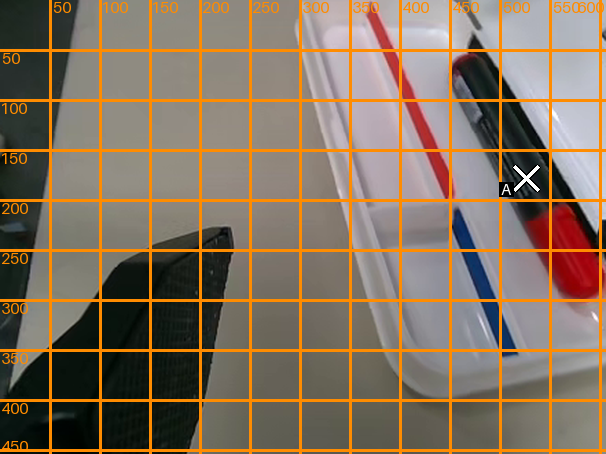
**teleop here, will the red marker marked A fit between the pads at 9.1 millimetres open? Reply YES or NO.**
NO

